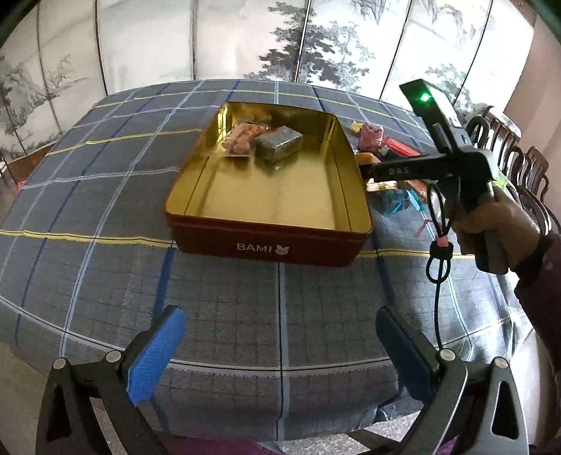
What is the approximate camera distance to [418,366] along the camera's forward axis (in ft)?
0.195

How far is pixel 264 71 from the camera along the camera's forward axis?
0.893 m

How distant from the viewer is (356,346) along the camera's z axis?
0.541 ft

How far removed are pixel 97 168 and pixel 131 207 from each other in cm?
14.3

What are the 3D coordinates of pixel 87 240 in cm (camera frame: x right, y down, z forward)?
(-22.3, 1.1, 19.3)

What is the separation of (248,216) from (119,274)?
147mm

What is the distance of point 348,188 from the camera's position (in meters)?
0.245

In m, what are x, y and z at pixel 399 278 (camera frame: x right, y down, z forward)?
(0.123, 0.052, 0.209)

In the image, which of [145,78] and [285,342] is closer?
[285,342]

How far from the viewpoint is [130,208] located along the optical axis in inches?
8.96

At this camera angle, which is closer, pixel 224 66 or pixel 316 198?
pixel 316 198

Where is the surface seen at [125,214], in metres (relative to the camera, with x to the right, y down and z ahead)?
(-0.180, -0.017, 0.221)

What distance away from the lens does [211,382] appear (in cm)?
13.6

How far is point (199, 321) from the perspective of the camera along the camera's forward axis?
16.6cm

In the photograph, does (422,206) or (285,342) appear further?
(422,206)

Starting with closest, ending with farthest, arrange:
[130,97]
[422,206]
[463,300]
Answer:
[463,300] < [422,206] < [130,97]

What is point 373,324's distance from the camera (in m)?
0.178

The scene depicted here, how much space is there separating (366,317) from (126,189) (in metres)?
0.313

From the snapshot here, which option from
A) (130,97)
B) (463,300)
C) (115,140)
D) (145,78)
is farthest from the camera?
(145,78)

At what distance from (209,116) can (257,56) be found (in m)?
0.737

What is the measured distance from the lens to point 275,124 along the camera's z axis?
0.333 meters

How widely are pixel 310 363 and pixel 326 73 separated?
45.71 inches

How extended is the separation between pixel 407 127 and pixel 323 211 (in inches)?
17.45
